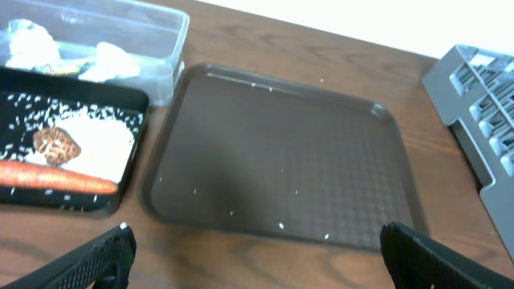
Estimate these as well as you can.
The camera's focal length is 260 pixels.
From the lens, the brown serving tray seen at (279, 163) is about 15.8 inches away.
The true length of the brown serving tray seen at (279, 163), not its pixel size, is 16.4 inches.
